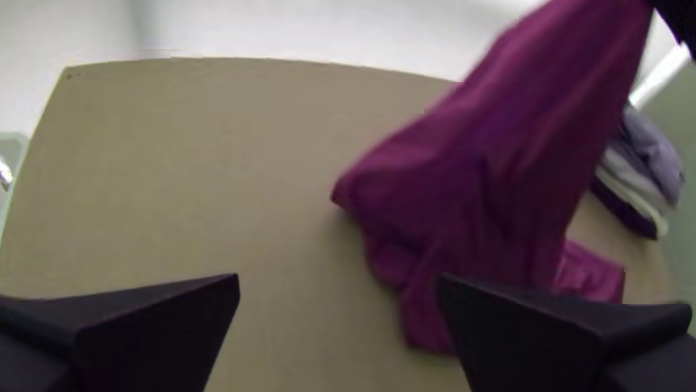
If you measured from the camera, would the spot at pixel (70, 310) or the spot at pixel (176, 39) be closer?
the spot at pixel (70, 310)
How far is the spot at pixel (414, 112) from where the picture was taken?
around 50.1cm
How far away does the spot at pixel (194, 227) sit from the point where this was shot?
around 33.8cm
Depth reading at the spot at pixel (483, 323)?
around 8.1cm
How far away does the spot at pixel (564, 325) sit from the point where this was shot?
around 5.1cm
